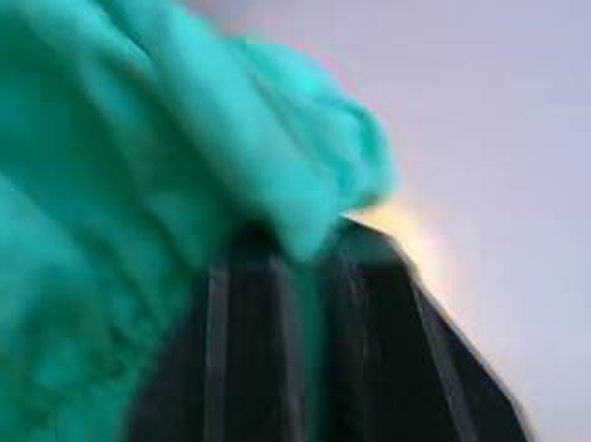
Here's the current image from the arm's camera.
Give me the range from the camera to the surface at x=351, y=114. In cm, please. The surface at x=351, y=114 sits about 10.2 centimeters away.
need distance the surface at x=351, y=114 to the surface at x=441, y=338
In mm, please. I get 39 millimeters.
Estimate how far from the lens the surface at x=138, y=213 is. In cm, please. Estimated at 10.5 centimeters.
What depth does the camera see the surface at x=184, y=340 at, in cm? 7.2 centimeters from the camera.
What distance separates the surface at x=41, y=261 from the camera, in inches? 4.1 inches from the camera.
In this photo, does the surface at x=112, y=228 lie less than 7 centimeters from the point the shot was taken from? Nope
